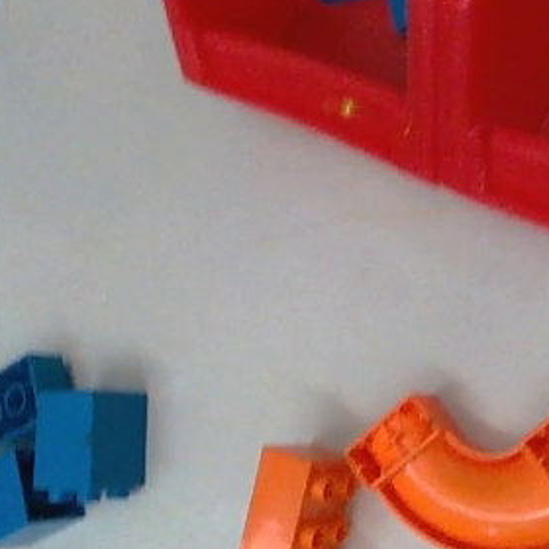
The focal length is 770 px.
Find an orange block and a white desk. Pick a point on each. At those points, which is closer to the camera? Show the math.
Orange block: at (297, 522), depth ≈ 24.3 cm
White desk: at (53, 179), depth ≈ 38.5 cm
Comparison: 24.3 < 38.5
Answer: orange block
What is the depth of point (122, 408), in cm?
31.2
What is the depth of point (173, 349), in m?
0.323
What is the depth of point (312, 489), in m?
0.245
